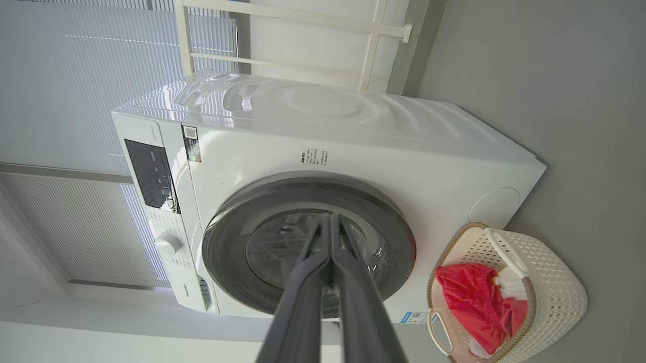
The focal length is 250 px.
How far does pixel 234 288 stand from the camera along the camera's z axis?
580mm

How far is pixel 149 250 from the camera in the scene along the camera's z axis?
1772mm

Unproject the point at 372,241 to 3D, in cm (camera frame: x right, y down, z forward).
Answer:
(11.0, 13.5, 53.2)

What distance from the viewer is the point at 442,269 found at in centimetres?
54.9

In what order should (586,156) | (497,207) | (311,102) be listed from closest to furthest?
(586,156) → (497,207) → (311,102)

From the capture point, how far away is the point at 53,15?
101.1 centimetres

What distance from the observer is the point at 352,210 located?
0.46 metres

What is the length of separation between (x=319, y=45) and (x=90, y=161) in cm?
147.0

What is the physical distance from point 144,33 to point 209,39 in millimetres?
323

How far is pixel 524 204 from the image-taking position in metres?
0.51

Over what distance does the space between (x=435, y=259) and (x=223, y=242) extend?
0.47 metres

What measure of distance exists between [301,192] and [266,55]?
3.018ft

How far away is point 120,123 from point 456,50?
3.222 ft

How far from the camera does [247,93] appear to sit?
58.2 cm

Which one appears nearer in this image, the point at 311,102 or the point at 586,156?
the point at 586,156

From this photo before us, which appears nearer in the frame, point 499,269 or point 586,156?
point 586,156

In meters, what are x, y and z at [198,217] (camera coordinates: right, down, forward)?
(-0.258, 0.081, 0.516)

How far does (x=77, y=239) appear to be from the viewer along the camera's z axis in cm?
171.3

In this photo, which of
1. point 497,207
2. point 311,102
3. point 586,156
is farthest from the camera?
point 311,102

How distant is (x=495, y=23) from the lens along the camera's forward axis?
65.8 cm

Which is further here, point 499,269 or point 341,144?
point 499,269

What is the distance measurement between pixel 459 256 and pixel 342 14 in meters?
1.03

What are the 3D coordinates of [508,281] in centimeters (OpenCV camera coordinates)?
(36.7, 20.2, 47.1)
